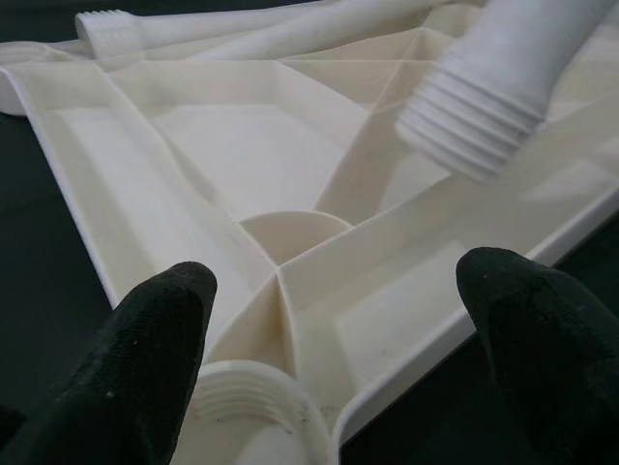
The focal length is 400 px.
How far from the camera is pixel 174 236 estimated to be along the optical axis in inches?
8.06

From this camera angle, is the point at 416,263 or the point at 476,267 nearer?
the point at 476,267

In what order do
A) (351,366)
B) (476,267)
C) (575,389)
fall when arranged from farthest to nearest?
(351,366), (476,267), (575,389)

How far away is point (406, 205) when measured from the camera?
188 millimetres

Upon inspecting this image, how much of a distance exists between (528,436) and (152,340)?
0.227 feet

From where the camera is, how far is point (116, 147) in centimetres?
26.5

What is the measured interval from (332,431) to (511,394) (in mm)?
58

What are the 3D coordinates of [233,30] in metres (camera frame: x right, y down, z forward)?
(-0.068, -0.176, 0.342)

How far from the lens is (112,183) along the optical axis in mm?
237

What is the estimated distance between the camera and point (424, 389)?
15.7 cm

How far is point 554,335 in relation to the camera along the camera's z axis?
65 millimetres

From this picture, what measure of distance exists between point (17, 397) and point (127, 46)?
272mm

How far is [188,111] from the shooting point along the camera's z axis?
1.051 ft

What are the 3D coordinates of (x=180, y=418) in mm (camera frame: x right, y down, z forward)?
(-25, 35, 73)

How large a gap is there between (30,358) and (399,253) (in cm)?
16.8

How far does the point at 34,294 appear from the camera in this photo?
18.4 cm

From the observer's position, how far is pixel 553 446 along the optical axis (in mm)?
65

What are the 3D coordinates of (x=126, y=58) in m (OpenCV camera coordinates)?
(-0.149, -0.140, 0.315)

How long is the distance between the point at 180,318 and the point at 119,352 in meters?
0.016

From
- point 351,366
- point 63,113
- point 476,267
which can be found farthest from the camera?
point 63,113

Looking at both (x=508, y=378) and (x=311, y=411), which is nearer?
(x=508, y=378)

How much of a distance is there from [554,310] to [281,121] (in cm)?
27.4

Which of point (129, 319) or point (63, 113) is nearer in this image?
point (129, 319)
